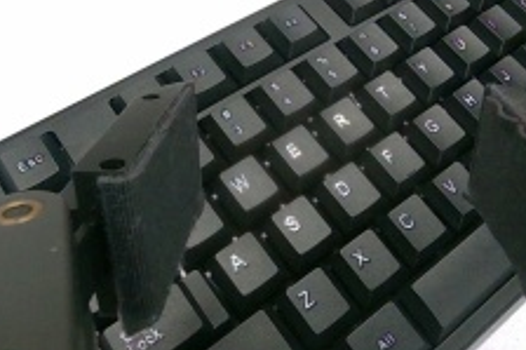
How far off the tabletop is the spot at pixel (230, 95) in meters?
0.020 m.
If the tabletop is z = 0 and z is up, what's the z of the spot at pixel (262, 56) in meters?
0.023 m.
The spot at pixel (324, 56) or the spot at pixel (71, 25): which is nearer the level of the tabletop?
The spot at pixel (71, 25).
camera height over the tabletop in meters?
0.154 m.
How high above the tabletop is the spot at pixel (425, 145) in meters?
0.018 m.
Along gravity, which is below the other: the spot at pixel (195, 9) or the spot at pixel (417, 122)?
The spot at pixel (195, 9).
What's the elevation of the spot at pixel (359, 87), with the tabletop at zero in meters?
0.017 m.
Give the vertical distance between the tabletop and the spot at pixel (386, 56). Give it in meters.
0.022 m.
